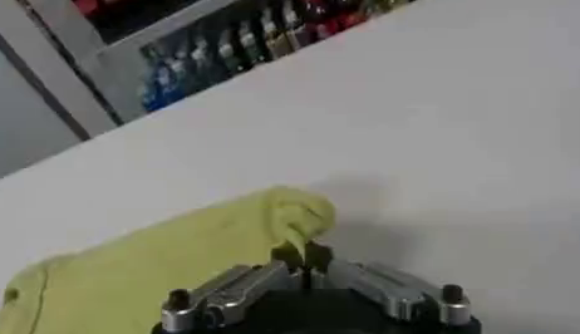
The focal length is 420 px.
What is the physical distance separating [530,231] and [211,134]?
303mm

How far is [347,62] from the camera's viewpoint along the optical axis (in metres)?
0.416

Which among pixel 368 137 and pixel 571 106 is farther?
pixel 368 137

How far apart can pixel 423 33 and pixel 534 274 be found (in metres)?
0.269

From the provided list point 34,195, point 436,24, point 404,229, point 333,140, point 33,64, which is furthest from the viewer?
point 33,64

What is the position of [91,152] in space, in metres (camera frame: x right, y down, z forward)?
(-0.252, -0.018, 0.526)

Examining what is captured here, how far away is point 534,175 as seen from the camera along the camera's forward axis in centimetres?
23.2

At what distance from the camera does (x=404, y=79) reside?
355mm

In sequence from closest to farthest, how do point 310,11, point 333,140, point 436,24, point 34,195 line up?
point 333,140 < point 436,24 < point 34,195 < point 310,11

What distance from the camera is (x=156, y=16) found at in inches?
45.30

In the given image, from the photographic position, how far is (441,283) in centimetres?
21.0

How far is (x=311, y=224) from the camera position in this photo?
276 millimetres

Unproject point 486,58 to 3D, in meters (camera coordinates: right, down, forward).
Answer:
(0.156, -0.086, 0.327)

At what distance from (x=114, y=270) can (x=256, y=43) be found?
1001mm

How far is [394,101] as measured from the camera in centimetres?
33.8

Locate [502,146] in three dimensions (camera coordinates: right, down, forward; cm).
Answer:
(13.3, -1.3, 25.7)

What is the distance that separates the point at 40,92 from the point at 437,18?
2008mm

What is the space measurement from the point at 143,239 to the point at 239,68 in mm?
985

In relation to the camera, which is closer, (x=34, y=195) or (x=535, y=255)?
(x=535, y=255)

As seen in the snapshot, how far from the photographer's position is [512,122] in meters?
0.268

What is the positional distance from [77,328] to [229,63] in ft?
3.435

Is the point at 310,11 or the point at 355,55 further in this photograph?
the point at 310,11

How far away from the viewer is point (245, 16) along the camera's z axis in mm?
1359
